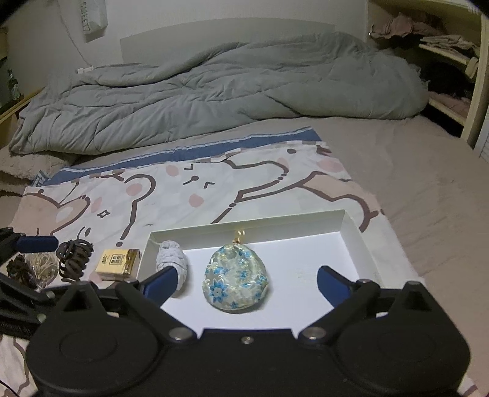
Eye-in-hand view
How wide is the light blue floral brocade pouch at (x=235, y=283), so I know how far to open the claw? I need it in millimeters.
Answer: 89
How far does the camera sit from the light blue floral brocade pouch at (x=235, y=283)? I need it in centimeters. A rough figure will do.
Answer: 28
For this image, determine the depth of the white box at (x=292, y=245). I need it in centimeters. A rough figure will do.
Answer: 35
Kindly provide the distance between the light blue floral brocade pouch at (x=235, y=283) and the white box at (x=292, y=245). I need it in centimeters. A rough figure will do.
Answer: 12
